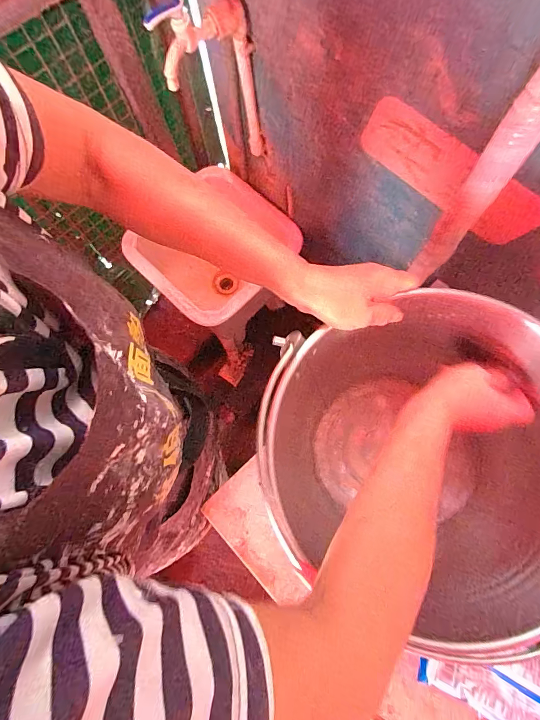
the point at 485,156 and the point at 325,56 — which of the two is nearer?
the point at 485,156

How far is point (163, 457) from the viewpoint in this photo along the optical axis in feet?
0.889

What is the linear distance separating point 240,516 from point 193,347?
0.699 metres

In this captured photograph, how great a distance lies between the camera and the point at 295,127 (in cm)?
63.0

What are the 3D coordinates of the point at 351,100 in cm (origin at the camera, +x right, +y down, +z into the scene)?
(11.5, -35.8, 49.6)

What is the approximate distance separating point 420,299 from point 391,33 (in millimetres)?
302

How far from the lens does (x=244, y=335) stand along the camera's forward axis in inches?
45.79

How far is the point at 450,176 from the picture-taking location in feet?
1.509

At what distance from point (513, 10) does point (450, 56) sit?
0.218 feet

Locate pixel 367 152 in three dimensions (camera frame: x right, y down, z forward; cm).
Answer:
(15.0, -31.4, 54.3)

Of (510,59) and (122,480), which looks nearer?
(122,480)

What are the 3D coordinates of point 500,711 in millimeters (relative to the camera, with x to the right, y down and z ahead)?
(303, 458, 456)

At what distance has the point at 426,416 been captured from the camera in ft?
1.078

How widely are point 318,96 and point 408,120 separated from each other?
0.159m

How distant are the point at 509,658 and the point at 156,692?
0.910ft

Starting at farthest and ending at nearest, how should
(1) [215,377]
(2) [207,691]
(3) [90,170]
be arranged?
(1) [215,377] > (3) [90,170] > (2) [207,691]

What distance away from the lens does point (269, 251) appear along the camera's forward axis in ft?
1.047

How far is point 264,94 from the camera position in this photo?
635 millimetres

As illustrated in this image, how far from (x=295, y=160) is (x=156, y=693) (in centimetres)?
76.6

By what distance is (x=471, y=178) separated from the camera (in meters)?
0.351

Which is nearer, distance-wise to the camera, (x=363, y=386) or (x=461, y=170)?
(x=461, y=170)

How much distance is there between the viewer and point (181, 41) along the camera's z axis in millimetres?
519

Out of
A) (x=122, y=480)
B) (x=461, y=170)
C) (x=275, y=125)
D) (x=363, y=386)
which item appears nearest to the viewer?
(x=122, y=480)
